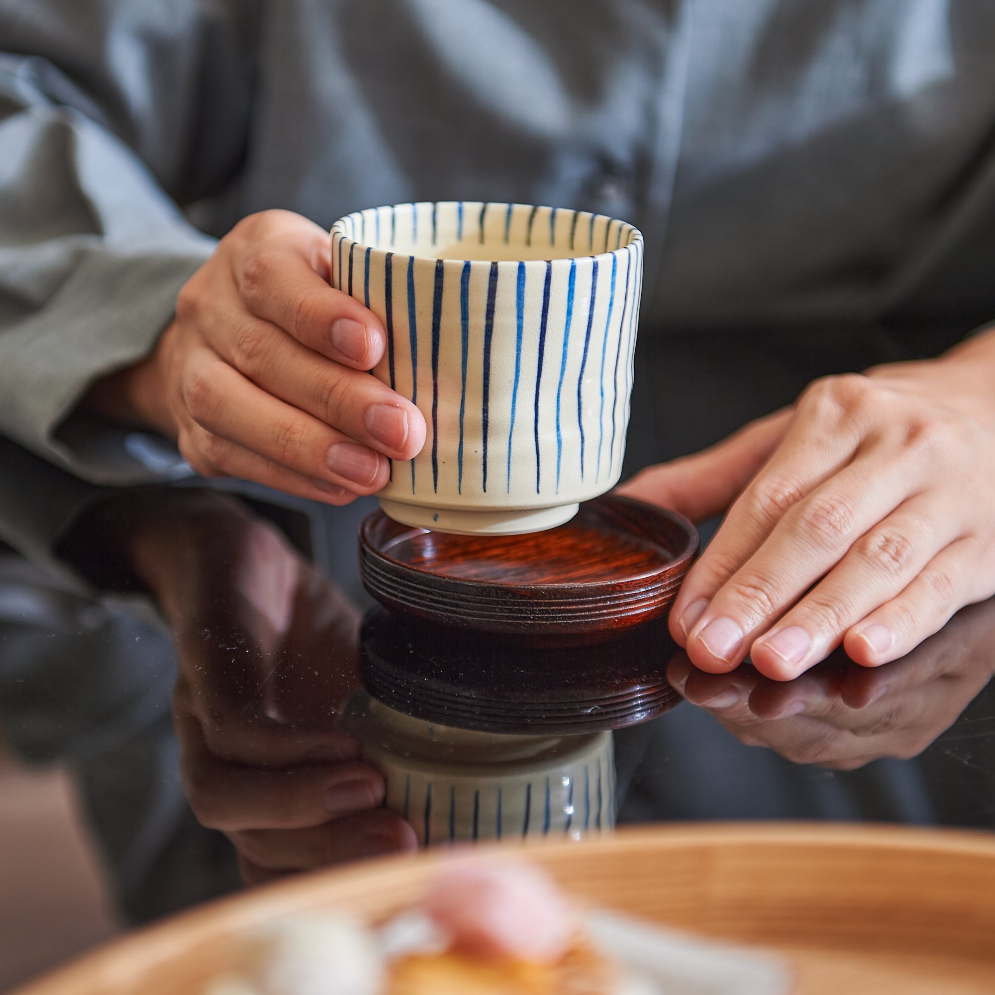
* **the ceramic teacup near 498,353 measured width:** 9 cm.
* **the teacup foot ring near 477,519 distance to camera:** 45 cm.
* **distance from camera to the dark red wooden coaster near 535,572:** 47 cm.
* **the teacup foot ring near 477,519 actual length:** 5 cm.
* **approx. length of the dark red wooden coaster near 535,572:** 9 cm.
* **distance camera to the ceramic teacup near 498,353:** 43 cm.
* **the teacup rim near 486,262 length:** 8 cm.
